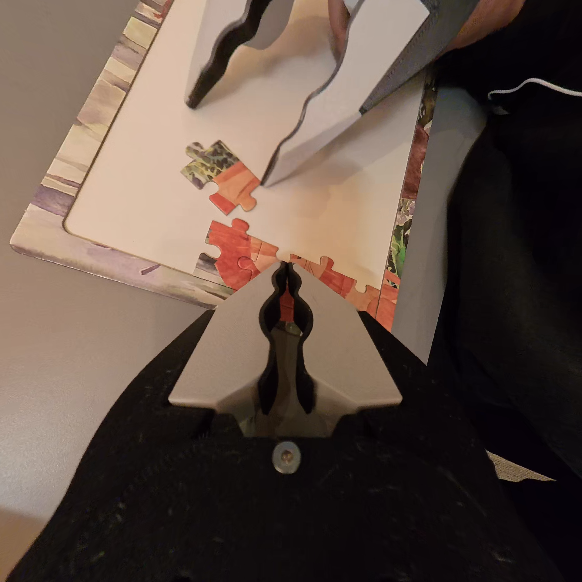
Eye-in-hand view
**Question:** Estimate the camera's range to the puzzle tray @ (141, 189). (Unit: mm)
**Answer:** 130

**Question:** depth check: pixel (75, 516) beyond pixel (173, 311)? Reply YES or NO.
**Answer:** NO

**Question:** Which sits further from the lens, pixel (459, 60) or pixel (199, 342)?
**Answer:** pixel (459, 60)

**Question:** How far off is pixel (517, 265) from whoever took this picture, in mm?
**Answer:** 171

